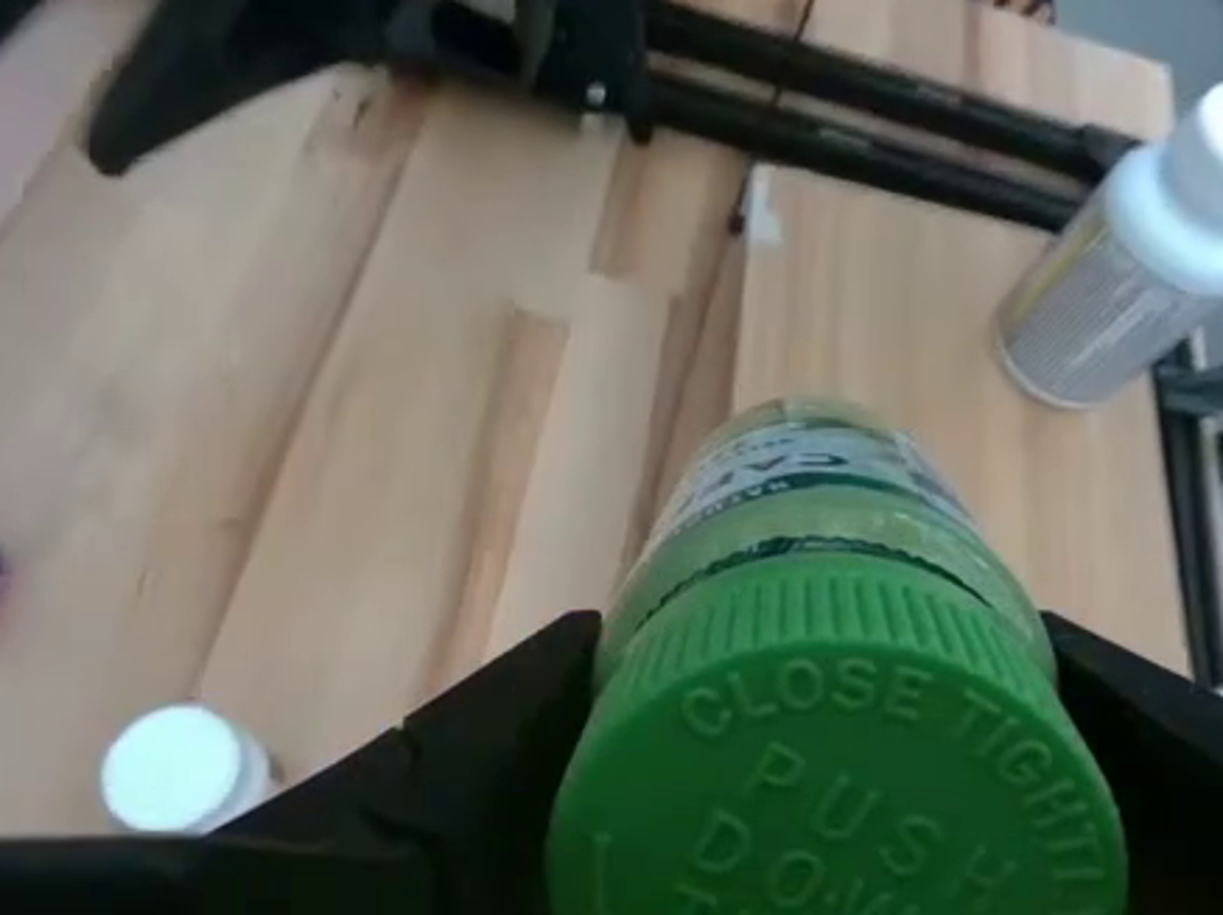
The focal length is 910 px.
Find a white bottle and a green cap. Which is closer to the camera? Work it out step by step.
White bottle: at (1160, 233), depth ≈ 32.0 cm
Green cap: at (835, 793), depth ≈ 6.4 cm
Depths: 6.4 < 32.0
Closer to the camera: green cap
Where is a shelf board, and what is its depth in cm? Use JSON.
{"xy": [541, 345], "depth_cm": 40.5}
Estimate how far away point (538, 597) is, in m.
0.36
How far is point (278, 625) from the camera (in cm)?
33.2
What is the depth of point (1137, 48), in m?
2.04
